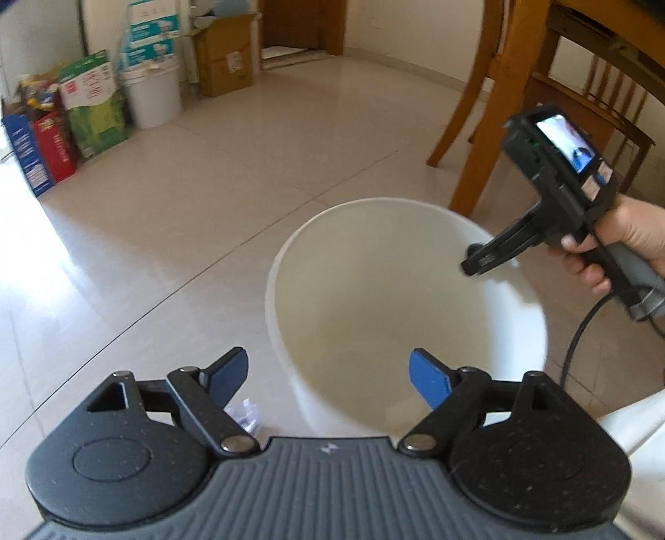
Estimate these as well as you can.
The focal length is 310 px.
- depth from camera for the point at (495, 66)
Answer in cm. Reply in plain English.
- Close to 51.3cm.
- Estimate how far the point at (82, 343) lies from the point at (129, 466) in the physical scene. Answer in cm. Reply in plain English.
- ~57.0cm
- I want to know how far the point at (469, 478) is from the point at (92, 451). Answer in cm. Reply in plain English.
- Straight line: 8.0cm.
- Depth-wise, the point at (129, 466) or the point at (82, 343): which comes first? Reply in plain English.
- Looks like the point at (129, 466).
